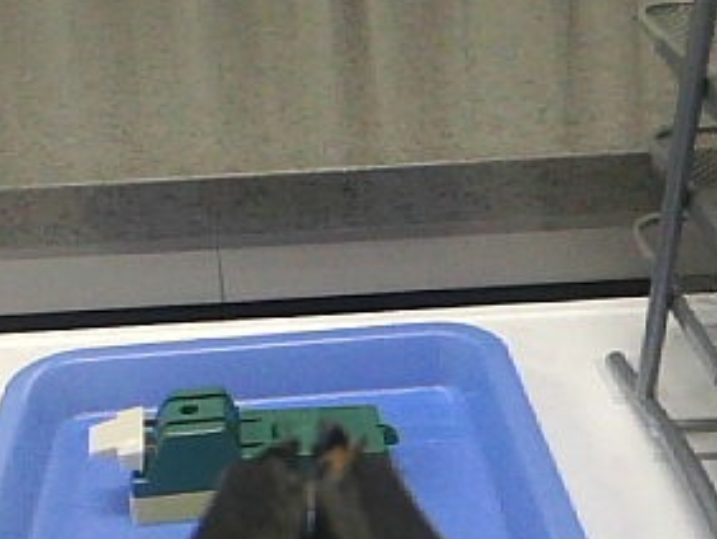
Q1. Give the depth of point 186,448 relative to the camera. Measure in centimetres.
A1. 56.1 centimetres.

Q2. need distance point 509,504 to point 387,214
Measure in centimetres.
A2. 23.1 centimetres.

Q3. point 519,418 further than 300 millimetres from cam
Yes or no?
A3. Yes.

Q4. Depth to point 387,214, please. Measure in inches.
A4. 29.2 inches.

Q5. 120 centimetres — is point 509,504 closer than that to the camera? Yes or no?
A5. Yes.

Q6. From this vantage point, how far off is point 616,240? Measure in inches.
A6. 29.8 inches.

